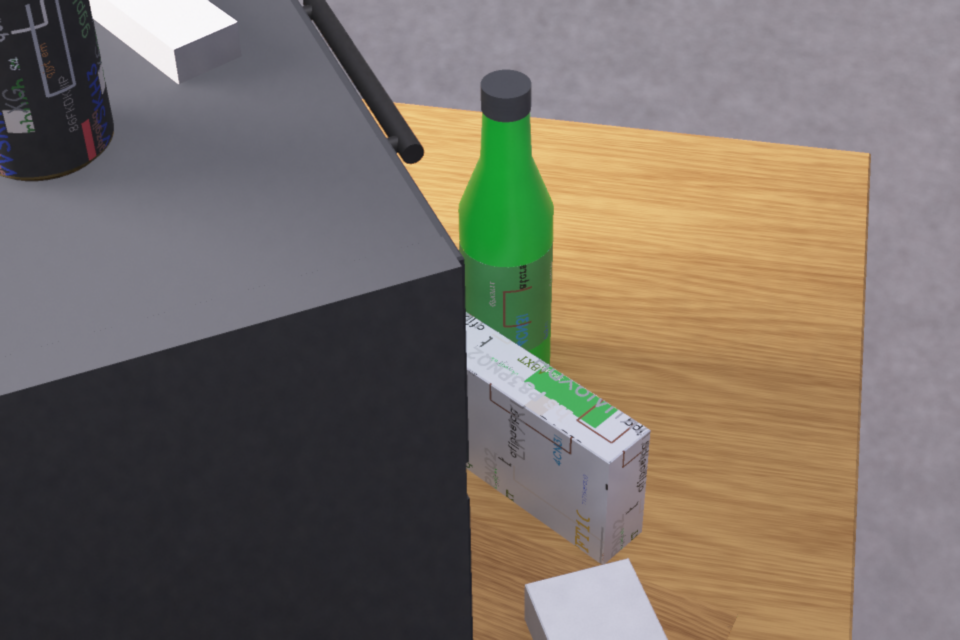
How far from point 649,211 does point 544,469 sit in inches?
12.83

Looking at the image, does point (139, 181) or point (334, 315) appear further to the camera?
point (139, 181)

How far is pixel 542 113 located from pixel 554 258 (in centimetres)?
131.1

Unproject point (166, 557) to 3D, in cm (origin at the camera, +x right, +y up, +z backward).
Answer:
(-11.4, -8.6, -59.6)

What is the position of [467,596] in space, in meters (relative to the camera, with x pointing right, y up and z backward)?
(-0.005, -0.115, -0.684)

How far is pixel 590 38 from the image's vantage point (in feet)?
8.653

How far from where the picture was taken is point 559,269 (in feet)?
3.917

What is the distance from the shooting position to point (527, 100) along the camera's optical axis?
3.154 ft

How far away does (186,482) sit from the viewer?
0.576 m

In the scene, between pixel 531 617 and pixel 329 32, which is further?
pixel 531 617

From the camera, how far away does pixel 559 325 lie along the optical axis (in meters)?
1.149

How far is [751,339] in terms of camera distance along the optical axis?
113.7cm

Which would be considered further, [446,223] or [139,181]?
[446,223]

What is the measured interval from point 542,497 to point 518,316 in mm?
122

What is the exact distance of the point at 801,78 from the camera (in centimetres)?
254.7

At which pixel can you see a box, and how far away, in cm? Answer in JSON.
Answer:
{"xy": [554, 445], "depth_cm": 95.9}

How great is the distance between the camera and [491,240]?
3.303ft

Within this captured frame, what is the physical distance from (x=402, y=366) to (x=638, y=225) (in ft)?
2.200
